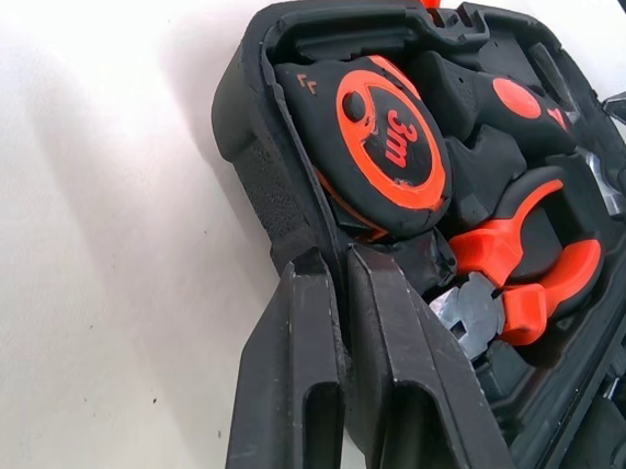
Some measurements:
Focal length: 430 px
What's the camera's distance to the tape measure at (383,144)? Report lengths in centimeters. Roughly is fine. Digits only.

12

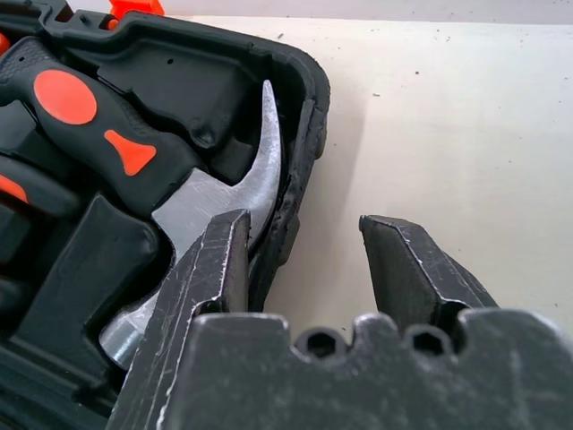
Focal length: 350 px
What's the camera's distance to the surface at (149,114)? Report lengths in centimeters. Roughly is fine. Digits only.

14

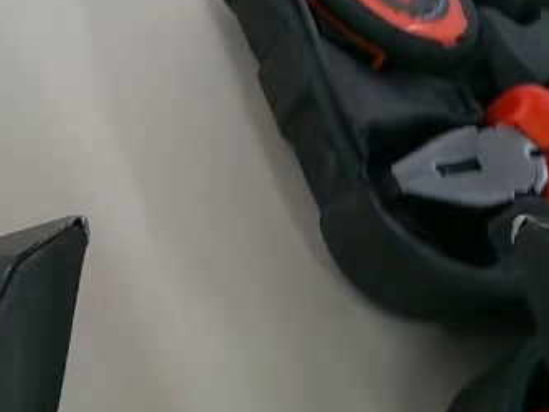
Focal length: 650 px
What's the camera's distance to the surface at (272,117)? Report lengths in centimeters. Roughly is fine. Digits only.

19

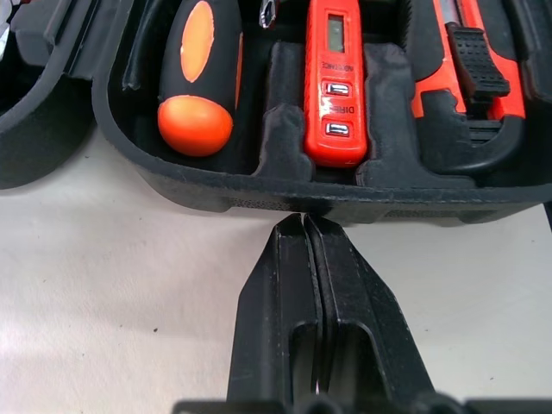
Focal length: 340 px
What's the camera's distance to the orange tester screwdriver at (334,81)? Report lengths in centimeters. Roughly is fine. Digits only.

11

